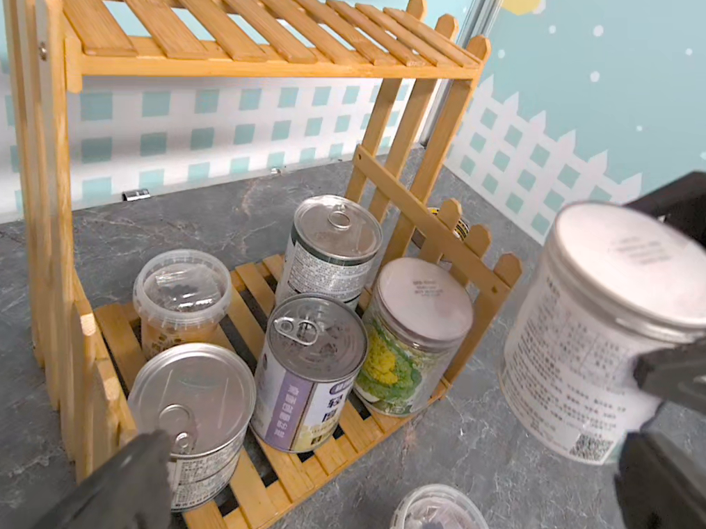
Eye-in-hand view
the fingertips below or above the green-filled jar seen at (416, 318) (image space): below
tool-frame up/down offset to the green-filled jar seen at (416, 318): down 15 centimetres
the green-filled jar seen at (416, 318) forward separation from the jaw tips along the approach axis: 22 centimetres
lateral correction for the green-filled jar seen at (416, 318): right 2 centimetres
